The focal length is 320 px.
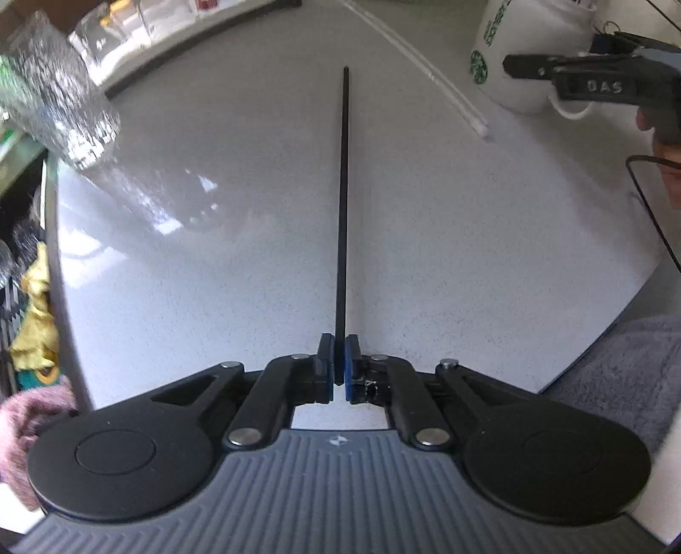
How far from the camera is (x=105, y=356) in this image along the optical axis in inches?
7.64

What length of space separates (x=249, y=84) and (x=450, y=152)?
0.596 ft

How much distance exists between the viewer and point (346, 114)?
8.86 inches

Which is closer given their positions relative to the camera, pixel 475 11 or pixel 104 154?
pixel 104 154

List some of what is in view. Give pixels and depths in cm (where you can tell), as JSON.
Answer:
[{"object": "white chopstick", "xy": [453, 98], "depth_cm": 23.6}, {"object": "pale speckled worktop", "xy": [468, 255], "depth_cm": 20.6}, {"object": "textured glass", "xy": [64, 98]}, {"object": "thin black chopstick", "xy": [341, 212], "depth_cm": 21.0}]

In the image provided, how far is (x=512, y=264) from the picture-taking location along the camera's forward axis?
0.670 feet

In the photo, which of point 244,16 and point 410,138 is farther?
point 244,16

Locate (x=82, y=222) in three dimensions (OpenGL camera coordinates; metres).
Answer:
(-0.233, 0.042, -0.218)

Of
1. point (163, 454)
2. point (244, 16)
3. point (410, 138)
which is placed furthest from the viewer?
point (244, 16)

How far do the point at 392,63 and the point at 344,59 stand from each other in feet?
0.144

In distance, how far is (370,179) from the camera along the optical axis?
0.719 feet

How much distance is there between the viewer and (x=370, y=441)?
5.8 centimetres

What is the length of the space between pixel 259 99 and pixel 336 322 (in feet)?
0.628

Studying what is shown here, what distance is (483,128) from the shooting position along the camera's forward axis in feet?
0.750

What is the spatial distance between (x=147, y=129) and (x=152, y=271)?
0.139 m

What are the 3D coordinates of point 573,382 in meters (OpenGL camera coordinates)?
(0.169, -0.082, -0.175)

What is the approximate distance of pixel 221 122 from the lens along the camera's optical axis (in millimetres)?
233

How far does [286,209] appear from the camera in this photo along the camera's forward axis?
0.706 feet
